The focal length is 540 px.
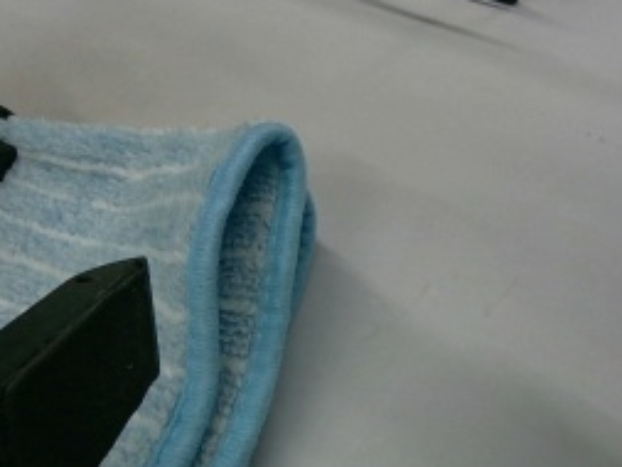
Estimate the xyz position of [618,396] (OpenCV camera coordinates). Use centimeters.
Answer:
(7.4, 3.9, 12.1)

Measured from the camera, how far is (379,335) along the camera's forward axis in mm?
146

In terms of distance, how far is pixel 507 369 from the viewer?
13.2cm

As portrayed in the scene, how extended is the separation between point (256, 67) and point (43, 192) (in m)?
0.101

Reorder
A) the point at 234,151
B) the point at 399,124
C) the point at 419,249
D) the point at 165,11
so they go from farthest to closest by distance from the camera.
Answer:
1. the point at 165,11
2. the point at 399,124
3. the point at 419,249
4. the point at 234,151

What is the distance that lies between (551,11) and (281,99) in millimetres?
118

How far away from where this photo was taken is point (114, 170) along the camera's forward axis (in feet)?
0.574

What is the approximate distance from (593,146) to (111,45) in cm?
22.7

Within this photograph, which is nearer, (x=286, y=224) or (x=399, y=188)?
(x=286, y=224)

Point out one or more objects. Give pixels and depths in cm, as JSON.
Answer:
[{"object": "cloth", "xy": [84, 227], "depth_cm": 17.3}]

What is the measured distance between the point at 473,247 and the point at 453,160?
0.036 m

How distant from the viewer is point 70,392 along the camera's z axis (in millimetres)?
69

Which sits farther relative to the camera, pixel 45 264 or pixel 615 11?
pixel 615 11

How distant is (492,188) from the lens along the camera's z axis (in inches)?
6.55

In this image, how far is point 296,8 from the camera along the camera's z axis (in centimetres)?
25.6

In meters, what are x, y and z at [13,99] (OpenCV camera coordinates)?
(-0.138, -0.063, 0.262)

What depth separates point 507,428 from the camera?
12.3cm

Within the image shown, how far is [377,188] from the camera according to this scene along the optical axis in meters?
0.178
